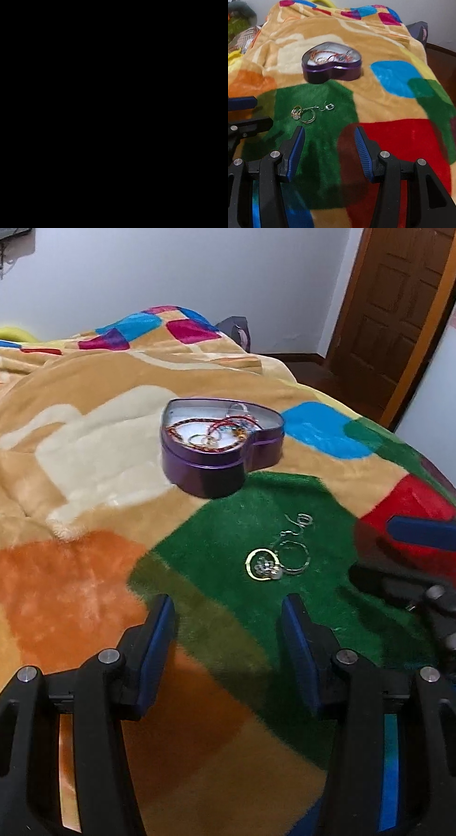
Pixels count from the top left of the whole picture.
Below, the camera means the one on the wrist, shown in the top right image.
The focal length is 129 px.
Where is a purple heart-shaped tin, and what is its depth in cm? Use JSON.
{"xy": [332, 65], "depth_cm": 19.5}
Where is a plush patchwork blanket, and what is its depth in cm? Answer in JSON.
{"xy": [395, 93], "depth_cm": 17.8}
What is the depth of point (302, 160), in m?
0.13
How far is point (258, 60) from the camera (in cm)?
26.6
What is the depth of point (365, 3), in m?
1.05
